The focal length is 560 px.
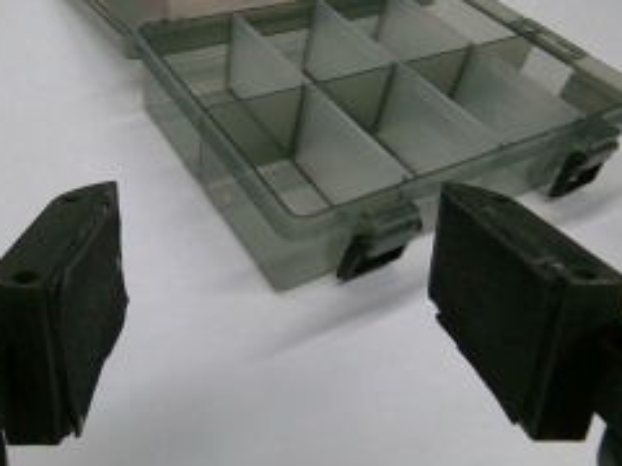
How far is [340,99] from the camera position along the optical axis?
9.75 inches

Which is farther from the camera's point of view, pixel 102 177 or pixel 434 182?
pixel 102 177

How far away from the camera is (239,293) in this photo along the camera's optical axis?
203 mm

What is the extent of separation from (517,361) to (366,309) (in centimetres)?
12.4

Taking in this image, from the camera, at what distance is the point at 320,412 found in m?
0.18

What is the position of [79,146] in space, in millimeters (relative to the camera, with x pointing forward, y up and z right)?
(240, 39, -104)

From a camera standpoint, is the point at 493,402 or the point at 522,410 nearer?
the point at 522,410

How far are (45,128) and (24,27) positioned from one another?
96 mm

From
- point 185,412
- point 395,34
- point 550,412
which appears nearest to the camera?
point 550,412

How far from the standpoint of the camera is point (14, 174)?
8.71 inches

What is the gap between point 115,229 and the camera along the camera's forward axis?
0.10 m

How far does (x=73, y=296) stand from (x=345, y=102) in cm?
19.4

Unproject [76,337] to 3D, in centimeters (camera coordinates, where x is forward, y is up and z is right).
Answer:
(7.7, -1.5, -3.3)

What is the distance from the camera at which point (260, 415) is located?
17.4cm

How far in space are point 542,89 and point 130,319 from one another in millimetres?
199

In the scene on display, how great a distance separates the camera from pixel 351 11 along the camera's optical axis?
0.996 feet

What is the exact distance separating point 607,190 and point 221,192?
0.19 meters

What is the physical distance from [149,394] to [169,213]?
79mm

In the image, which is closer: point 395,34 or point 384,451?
point 384,451

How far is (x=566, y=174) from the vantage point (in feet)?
0.85

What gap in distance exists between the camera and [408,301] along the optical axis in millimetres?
216

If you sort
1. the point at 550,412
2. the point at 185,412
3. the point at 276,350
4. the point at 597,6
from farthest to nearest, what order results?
the point at 597,6, the point at 276,350, the point at 185,412, the point at 550,412

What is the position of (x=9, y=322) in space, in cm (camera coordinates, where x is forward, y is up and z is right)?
(6.9, -1.2, -3.9)
